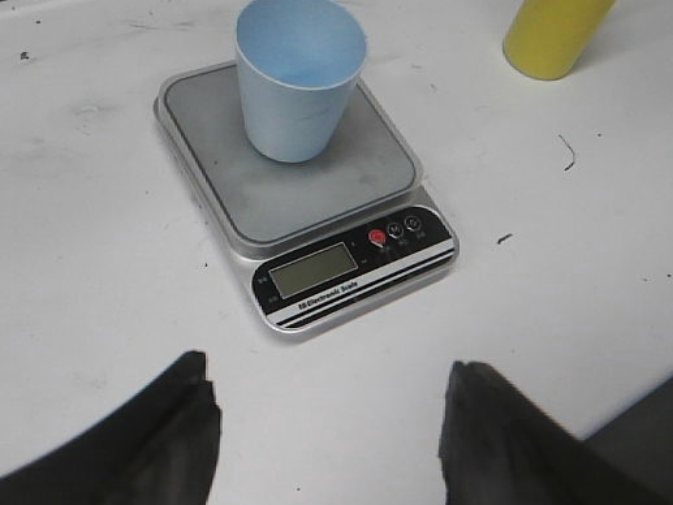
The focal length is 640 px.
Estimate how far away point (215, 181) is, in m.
0.403
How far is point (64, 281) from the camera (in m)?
0.391
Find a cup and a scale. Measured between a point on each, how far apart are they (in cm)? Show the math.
Cup: at (301, 46), depth ≈ 40.1 cm
Scale: at (333, 234), depth ≈ 41.6 cm
Offset in the image plane ≈ 12.0 cm
Depth offset = 41.6 − 40.1 = 1.5 cm
Distance = √(offset in the image plane² + depth offset²) = √(12.0² + 1.5²) = 12.1 cm
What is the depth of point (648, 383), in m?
0.429
